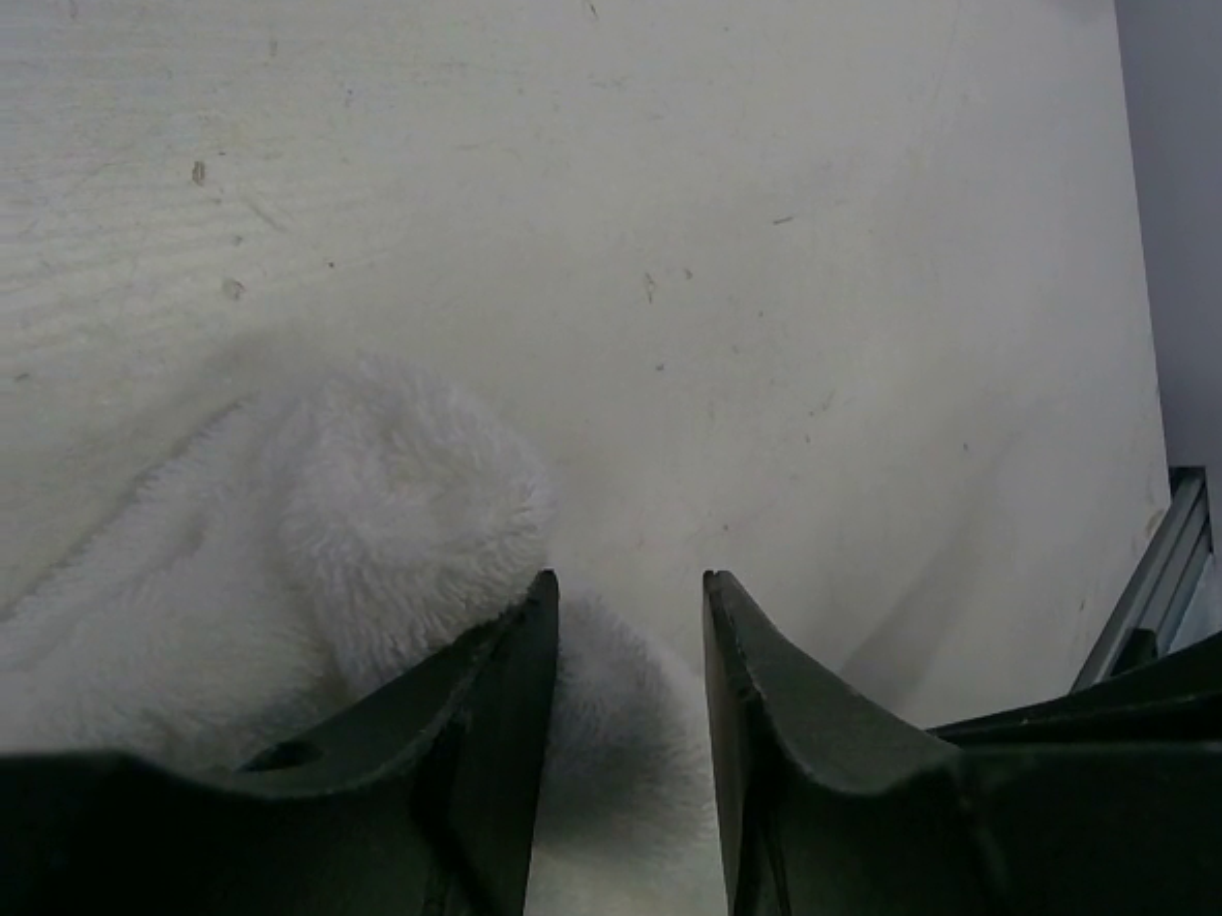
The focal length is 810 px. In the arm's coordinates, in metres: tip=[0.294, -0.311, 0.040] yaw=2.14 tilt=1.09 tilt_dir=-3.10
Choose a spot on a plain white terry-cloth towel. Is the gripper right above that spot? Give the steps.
Plain white terry-cloth towel: at (356, 515)
Where the gripper would land: (523, 568)
Gap right in the image ≈ -0.044 m
Gap up in the image ≈ 0.014 m
Image right, in the arm's axes = (cos(yaw), sin(yaw)) = (cos(2.14), sin(2.14)) = (-0.539, 0.842)
Image up, in the arm's axes = (-sin(yaw), cos(yaw)) = (-0.842, -0.539)
Move = gap right × image right + gap up × image up = -0.044 × (-0.539, 0.842) + 0.014 × (-0.842, -0.539) = (0.012, -0.045) m
New position = tip + move = (0.294, -0.311) + (0.012, -0.045) = (0.306, -0.356) m
Length of the move = √(0.012² + (-0.045)²) = 0.047 m
Lined up (within 0.02 m)? 0.047 ≥ 0.02, so no
